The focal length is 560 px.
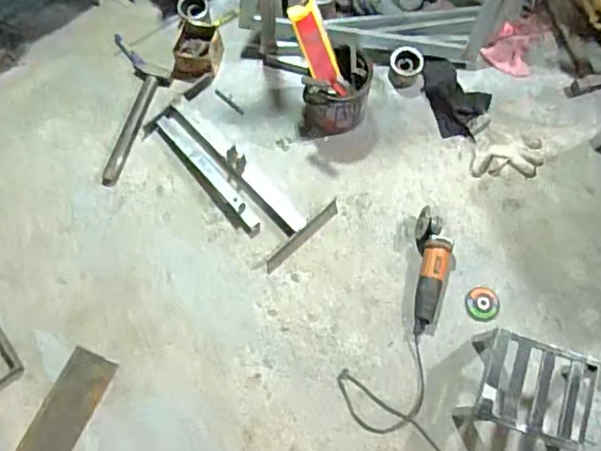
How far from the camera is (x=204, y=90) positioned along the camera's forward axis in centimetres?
155.3

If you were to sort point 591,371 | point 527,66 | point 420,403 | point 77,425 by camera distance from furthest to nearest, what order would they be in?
point 527,66 → point 420,403 → point 591,371 → point 77,425

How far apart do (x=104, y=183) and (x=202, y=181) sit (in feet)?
0.879

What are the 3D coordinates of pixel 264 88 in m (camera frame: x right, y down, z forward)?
(-0.102, -0.387, 1.579)

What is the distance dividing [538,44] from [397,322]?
0.945 m

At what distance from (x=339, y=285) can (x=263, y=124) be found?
0.491 meters

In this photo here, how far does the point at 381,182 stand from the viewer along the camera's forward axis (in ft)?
4.959

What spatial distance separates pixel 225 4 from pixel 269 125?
0.372 m

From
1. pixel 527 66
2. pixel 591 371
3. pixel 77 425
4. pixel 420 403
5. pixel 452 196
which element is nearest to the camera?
pixel 77 425

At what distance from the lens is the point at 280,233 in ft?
4.807

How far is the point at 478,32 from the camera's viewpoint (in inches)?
60.23

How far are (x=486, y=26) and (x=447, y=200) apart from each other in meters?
0.490

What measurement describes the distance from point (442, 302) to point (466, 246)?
0.167 meters

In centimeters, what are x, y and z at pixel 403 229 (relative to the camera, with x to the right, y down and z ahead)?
(27.0, 1.1, 146.7)

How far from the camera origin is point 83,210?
58.38 inches

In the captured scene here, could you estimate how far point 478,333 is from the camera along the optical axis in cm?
138.9

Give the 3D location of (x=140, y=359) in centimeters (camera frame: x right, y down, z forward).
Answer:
(-39.7, 33.1, 137.7)

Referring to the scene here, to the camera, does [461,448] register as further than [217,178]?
No

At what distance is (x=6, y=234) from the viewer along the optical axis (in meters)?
1.449

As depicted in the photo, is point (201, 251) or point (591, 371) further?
point (201, 251)

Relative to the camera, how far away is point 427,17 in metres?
1.648

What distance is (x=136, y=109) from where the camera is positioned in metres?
1.550

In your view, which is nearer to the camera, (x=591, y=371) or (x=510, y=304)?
(x=591, y=371)
